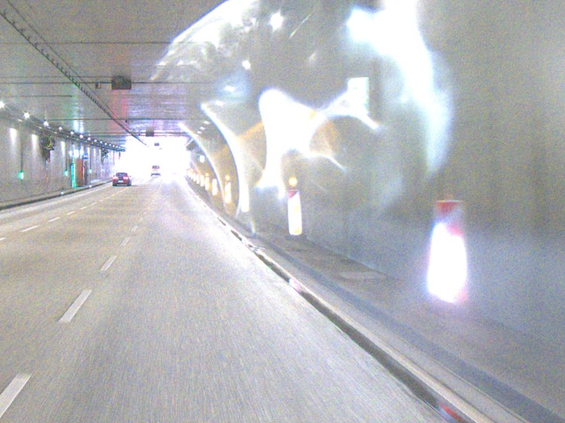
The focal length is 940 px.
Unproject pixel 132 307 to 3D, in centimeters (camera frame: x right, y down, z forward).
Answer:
(-186, 114, 1157)

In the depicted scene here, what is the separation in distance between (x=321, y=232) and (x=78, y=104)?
97.4 ft

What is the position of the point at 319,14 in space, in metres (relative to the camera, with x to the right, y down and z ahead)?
(0.74, -3.77, 18.88)

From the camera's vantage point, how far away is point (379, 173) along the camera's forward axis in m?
15.4

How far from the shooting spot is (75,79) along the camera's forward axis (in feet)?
115

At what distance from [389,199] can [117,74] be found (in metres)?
20.8

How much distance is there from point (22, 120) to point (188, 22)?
36491 millimetres

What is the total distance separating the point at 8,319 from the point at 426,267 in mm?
5452

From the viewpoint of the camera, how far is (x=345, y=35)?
59.0ft

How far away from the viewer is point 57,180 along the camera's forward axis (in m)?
73.9

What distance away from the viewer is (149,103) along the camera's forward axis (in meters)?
47.9

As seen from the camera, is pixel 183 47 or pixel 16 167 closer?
pixel 183 47

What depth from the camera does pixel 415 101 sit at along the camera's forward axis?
42.8 ft

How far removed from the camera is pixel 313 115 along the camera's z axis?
72.9ft

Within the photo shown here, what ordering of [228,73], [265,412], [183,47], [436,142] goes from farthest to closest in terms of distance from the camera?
[228,73] → [183,47] → [436,142] → [265,412]

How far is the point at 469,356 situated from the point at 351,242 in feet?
32.2

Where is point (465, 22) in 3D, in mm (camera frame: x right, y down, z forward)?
(2066, -2053, 10830)

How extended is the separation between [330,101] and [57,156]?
57.6 metres

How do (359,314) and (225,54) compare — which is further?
(225,54)

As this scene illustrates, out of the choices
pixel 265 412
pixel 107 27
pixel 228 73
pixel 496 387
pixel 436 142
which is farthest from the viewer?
pixel 228 73

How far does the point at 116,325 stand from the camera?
10129 mm

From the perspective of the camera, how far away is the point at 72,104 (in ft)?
157

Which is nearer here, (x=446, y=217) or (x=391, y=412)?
(x=391, y=412)
